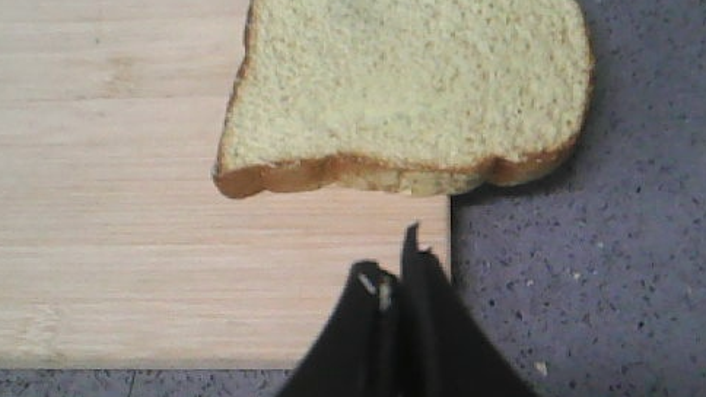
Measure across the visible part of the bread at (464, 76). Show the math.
Real size ≈ 13.9 cm
Opposite edges: (237, 76), (591, 76)
Size in pixels = 591 - 237 = 354 px
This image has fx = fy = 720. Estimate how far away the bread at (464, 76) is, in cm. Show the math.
Distance from the camera = focal length × real size / size in pixels = 720 × 13.9 / 354 = 28.3 cm
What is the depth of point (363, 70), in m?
0.283
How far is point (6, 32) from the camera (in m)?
0.334
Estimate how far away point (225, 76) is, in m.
0.312
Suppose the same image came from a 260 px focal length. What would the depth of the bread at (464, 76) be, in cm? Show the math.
Distance from the camera = focal length × real size / size in pixels = 260 × 13.9 / 354 = 10.2 cm
